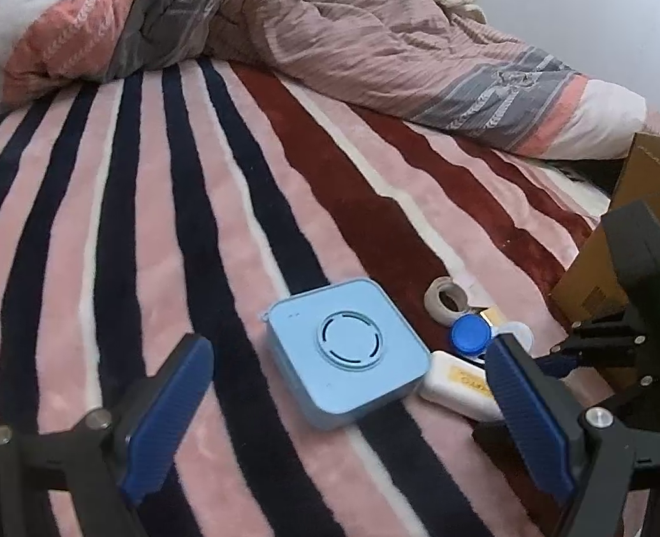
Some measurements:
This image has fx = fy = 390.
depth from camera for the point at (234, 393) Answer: Approx. 0.215 m
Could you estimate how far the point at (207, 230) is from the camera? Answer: Approx. 0.306 m
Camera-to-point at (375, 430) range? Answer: Approx. 0.216 m
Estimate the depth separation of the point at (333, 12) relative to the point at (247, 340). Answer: Approx. 0.375 m
